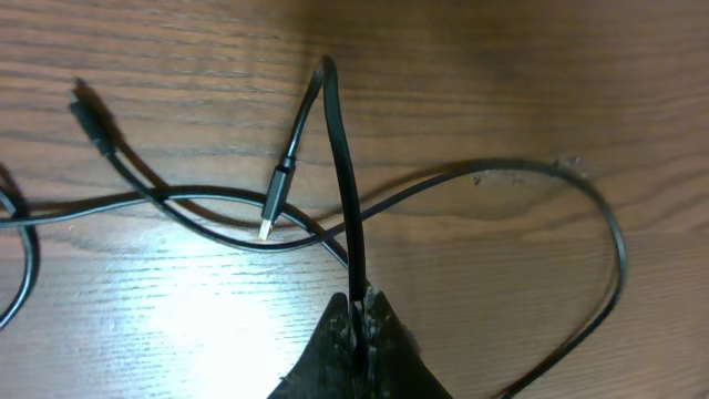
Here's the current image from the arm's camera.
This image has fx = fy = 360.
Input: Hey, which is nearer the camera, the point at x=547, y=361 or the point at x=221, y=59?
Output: the point at x=221, y=59
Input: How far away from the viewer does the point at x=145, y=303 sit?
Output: approx. 19.3 centimeters
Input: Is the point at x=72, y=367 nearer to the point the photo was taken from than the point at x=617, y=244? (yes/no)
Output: yes
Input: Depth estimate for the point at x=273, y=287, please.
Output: approx. 20.6 centimeters
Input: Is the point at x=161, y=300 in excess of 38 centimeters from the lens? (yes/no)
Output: no
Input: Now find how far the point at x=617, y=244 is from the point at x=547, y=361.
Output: approx. 9.9 centimeters
